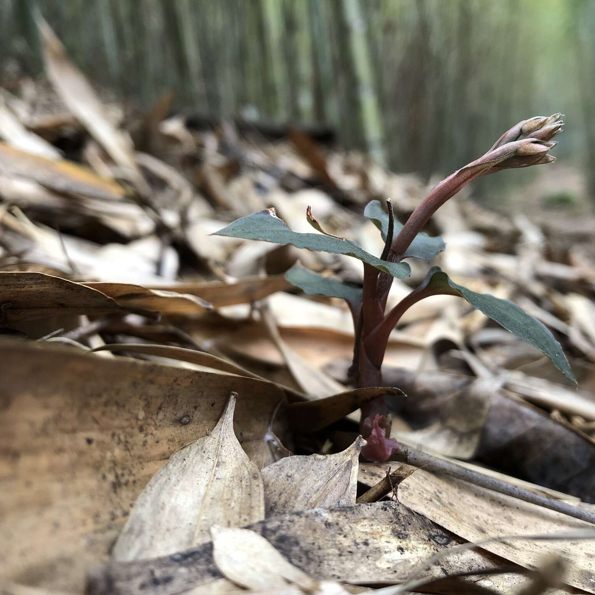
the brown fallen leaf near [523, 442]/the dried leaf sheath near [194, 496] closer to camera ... The dried leaf sheath.
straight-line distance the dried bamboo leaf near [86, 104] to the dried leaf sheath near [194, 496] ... 27.3 centimeters.
